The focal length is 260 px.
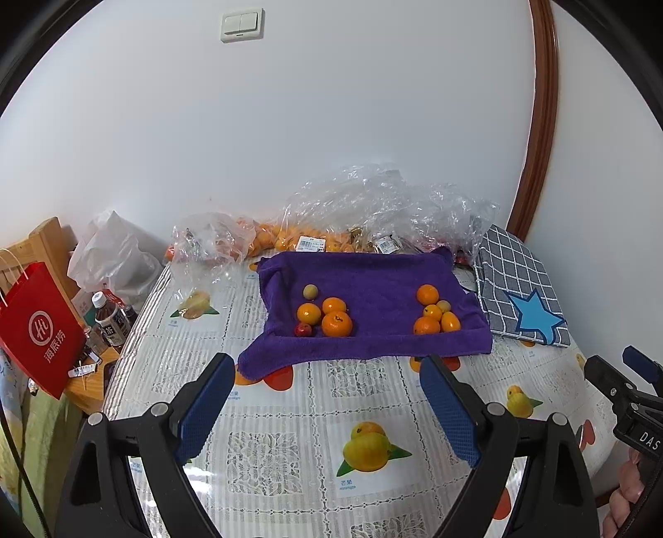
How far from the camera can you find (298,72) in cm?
38.9

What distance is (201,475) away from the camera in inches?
7.65

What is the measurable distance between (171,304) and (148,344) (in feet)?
0.299

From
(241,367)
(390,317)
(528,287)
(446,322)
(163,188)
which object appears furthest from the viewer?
(163,188)

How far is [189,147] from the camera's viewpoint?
17.90 inches

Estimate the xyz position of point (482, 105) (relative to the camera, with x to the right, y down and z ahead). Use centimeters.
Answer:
(40.0, -46.8, 43.6)

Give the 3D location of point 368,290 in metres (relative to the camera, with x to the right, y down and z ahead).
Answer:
(0.074, 0.006, 0.454)

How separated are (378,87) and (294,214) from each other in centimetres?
35.1

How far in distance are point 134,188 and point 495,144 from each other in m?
0.971

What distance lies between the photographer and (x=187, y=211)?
0.548 m

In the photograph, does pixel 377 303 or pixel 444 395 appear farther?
pixel 377 303

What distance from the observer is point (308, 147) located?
501mm

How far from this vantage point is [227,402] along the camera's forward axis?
275 millimetres

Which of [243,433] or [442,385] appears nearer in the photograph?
[442,385]

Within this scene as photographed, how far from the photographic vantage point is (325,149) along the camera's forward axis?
1.666 ft

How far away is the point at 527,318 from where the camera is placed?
38.2cm

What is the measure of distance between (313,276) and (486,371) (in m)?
0.346
